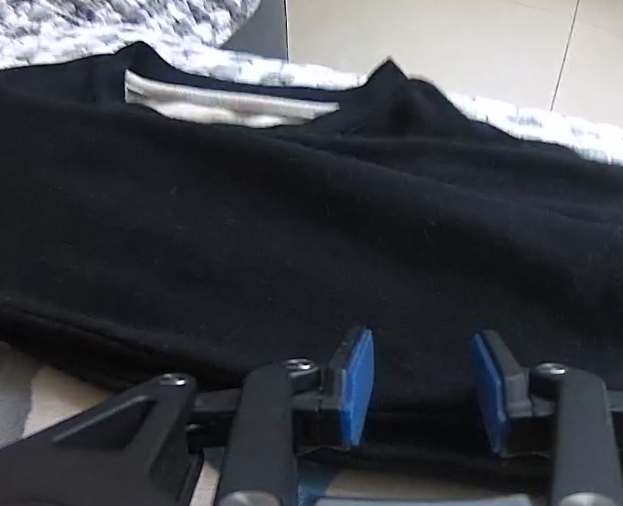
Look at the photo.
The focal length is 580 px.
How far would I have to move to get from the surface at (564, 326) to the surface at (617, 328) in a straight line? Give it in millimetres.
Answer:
18 millimetres.
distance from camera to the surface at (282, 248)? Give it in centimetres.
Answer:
20.0 centimetres.
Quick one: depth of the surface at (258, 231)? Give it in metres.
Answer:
0.207 metres.
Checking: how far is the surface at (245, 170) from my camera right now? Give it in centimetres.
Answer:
22.8 centimetres.
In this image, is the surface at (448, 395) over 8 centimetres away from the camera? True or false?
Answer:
True.
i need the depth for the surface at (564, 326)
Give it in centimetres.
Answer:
17.3 centimetres.
